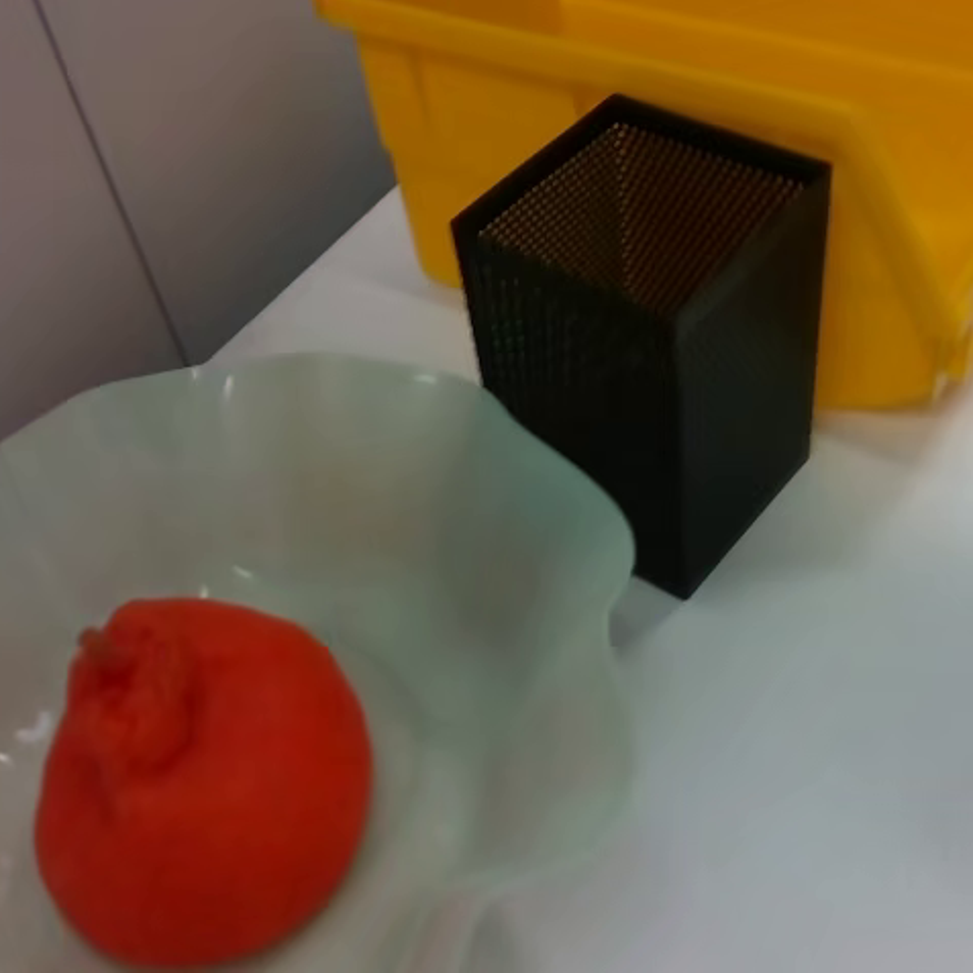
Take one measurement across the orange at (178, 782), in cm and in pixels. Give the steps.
Real span ≈ 7.5 cm
Opposite edges: (49, 754), (366, 825)
Apparent span = √((366 - 49)² + (825 - 754)²) = 325 px
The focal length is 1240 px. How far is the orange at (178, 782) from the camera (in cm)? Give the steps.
Depth = focal length × real span / apparent span = 1240 × 7.5 / 325 = 28.6 cm
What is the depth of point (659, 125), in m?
0.347
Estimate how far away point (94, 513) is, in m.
0.362
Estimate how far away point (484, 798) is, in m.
0.322
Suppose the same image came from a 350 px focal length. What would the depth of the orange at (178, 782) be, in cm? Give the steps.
Depth = focal length × real span / apparent span = 350 × 7.5 / 325 = 8.1 cm
